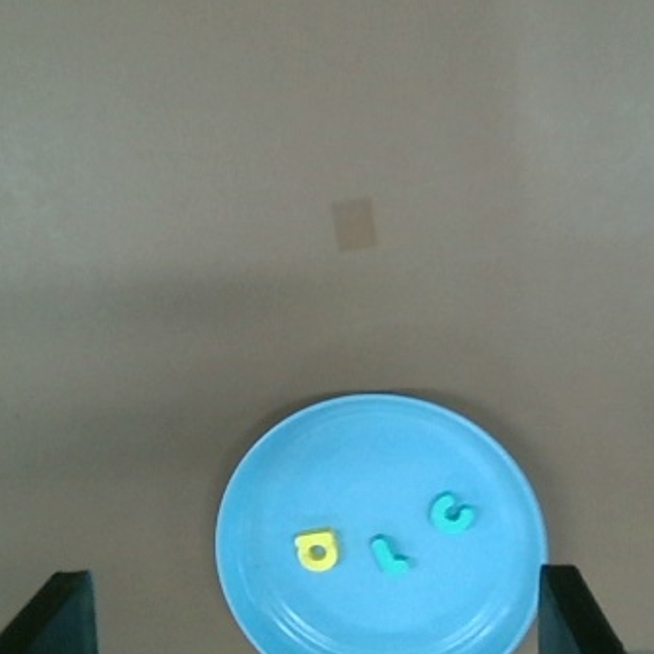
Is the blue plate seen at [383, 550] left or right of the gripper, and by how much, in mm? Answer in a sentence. The left-right offset of the blue plate with respect to the end effector is 19 mm right.
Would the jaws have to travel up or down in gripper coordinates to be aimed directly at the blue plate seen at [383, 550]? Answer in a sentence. For pointing at the blue plate seen at [383, 550], the required vertical shift in gripper coordinates is down.
